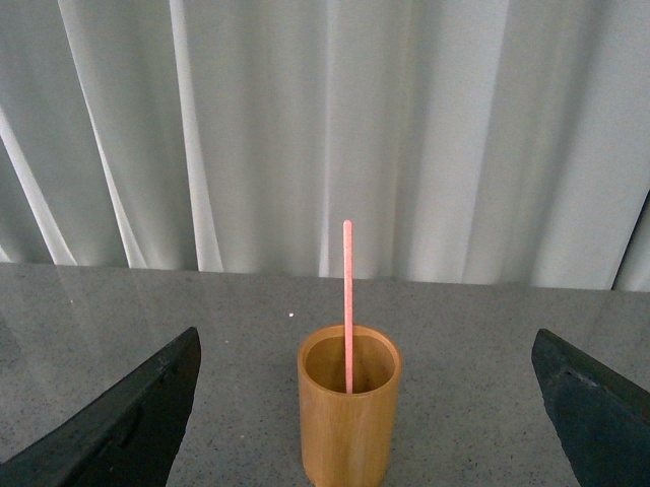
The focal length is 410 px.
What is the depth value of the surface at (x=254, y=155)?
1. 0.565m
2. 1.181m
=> 1
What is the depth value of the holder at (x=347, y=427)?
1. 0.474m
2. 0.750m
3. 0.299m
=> 3
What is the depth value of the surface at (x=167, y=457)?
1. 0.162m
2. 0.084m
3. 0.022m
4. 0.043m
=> 2
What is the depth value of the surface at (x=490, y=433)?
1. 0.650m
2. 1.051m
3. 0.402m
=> 3
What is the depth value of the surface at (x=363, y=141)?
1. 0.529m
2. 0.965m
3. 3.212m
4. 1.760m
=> 1
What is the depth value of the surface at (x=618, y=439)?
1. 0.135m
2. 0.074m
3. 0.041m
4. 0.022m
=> 2
